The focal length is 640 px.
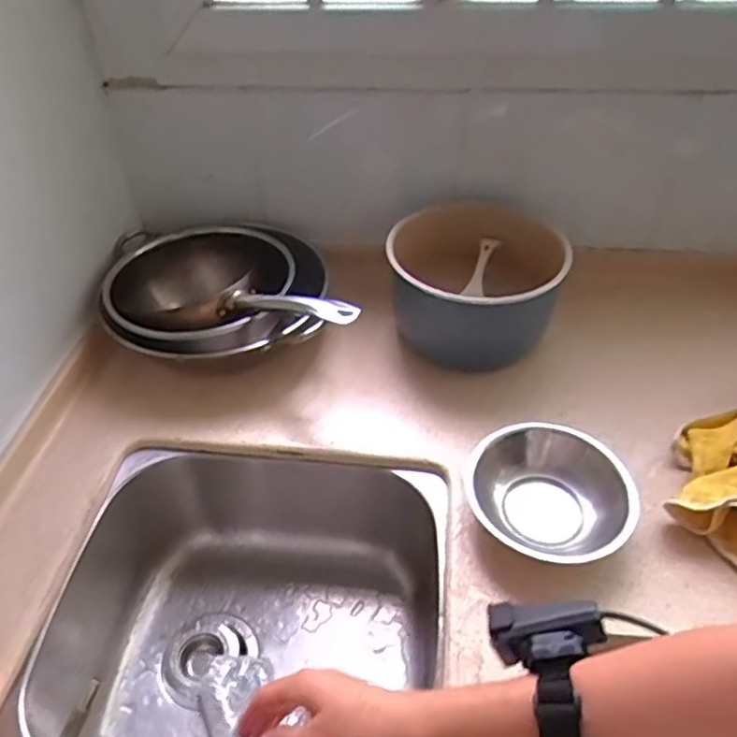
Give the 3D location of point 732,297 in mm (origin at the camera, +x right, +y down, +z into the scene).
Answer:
(592, -115, 1041)

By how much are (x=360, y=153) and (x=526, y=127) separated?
0.29 meters

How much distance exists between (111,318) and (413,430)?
40.4 centimetres

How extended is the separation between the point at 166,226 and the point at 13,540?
0.54m

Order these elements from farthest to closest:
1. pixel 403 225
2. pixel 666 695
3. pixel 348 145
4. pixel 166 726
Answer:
1. pixel 348 145
2. pixel 403 225
3. pixel 166 726
4. pixel 666 695

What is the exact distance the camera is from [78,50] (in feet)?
2.82

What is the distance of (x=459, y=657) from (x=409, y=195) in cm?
89.3

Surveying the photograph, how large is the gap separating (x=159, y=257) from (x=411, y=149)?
0.47 m

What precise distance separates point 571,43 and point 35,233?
2.599ft

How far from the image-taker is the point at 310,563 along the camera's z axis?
82.1 centimetres

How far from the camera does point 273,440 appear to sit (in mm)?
755

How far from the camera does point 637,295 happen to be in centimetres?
105.9

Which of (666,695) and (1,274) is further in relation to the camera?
(1,274)

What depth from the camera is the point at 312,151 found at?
113.7 cm

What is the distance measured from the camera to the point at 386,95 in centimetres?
95.5

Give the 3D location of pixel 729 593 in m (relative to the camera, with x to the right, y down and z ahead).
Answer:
(0.341, 0.212, 0.604)

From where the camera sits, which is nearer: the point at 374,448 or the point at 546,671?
the point at 546,671

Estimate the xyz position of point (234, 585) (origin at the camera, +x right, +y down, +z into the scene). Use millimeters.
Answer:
(-170, 275, 811)

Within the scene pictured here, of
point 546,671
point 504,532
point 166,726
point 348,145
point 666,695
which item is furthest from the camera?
point 348,145

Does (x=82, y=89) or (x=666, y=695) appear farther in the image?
(x=82, y=89)

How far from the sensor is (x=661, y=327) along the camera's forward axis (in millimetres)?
1116

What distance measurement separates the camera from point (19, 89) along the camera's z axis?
87.0 centimetres

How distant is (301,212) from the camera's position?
1.31m
